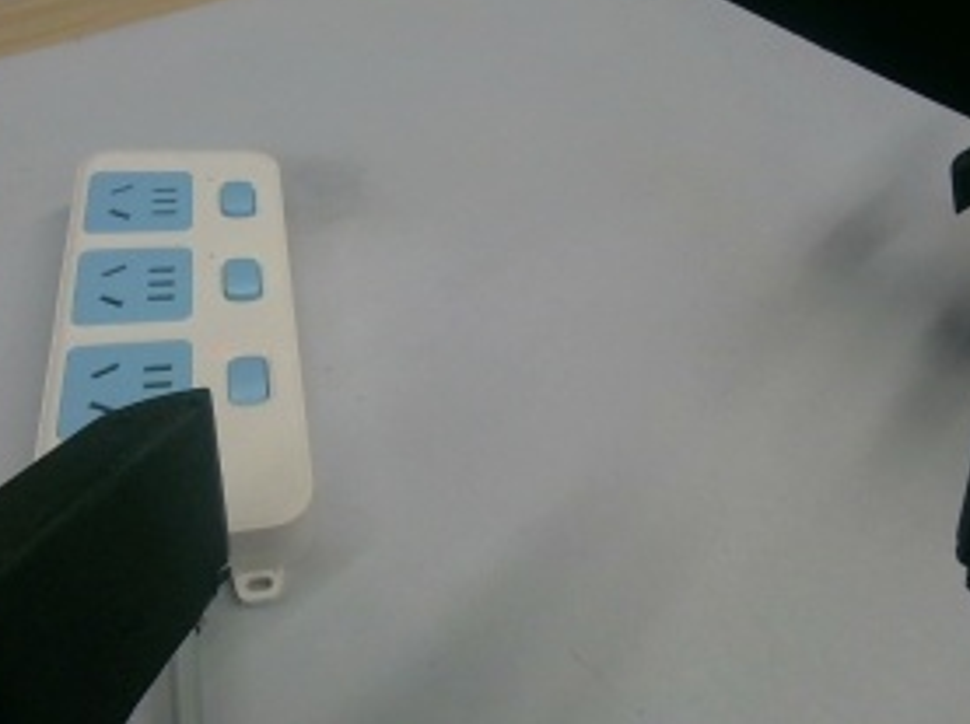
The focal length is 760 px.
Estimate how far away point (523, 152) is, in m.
0.381
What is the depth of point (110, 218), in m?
0.257
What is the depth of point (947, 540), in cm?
27.2
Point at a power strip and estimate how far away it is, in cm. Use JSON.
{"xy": [173, 323], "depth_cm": 23.3}
